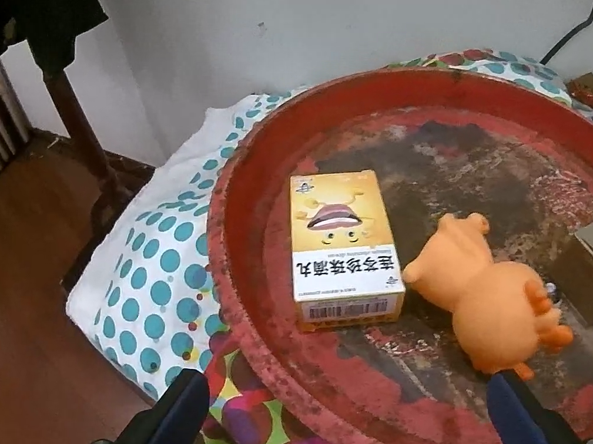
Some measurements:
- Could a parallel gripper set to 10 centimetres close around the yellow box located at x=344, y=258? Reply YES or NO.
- YES
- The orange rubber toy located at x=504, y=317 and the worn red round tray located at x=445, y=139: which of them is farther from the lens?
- the worn red round tray
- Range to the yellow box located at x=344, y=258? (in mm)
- 173 millimetres
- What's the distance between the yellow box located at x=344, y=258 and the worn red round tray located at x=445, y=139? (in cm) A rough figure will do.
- 17 centimetres
